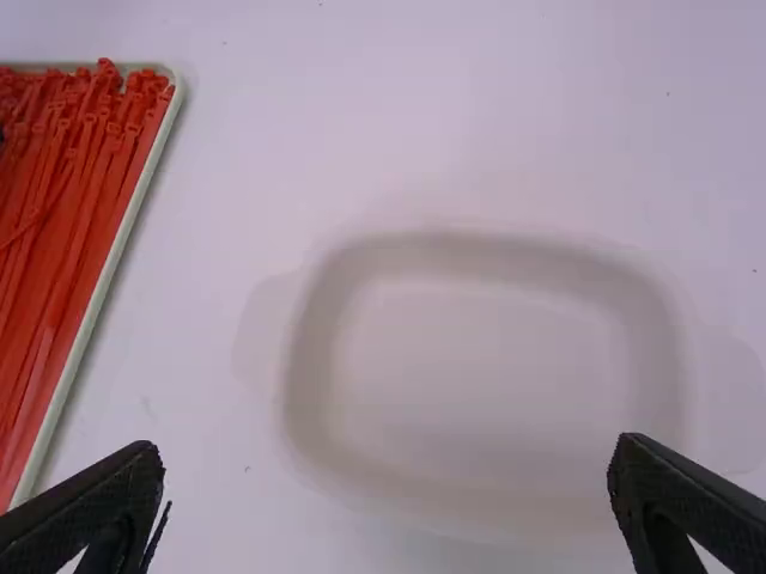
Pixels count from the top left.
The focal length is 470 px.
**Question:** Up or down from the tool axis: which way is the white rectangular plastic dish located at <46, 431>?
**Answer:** In the tool frame, pointing straight at the white rectangular plastic dish located at <46, 431> requires the gripper to move down.

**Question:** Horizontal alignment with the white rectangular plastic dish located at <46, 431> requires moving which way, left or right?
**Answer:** Relative to the gripper, the white rectangular plastic dish located at <46, 431> is on the left.

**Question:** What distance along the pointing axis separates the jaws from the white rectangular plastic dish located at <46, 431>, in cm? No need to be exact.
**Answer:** To be level with the white rectangular plastic dish located at <46, 431>, the gripper must still advance 14 cm.

